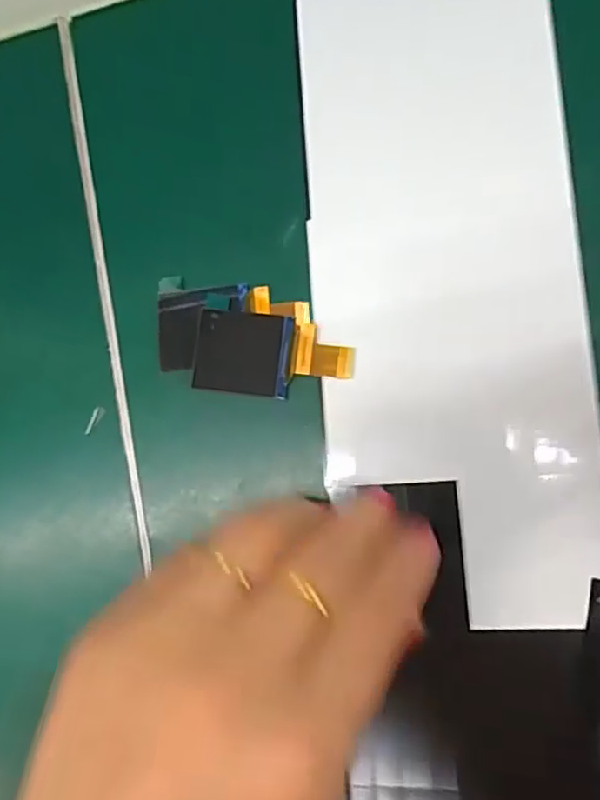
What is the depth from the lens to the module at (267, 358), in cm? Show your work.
Opposite edges: (197, 337), (352, 354)
True size parallel to the image plane ≈ 5.2 cm
Apparent size = √((352 - 197)² + (354 - 337)²) = 156 px
Focal length ≈ 630 px
Distance = focal length × true size / apparent size = 630 × 5.2 / 156 = 21.0 cm
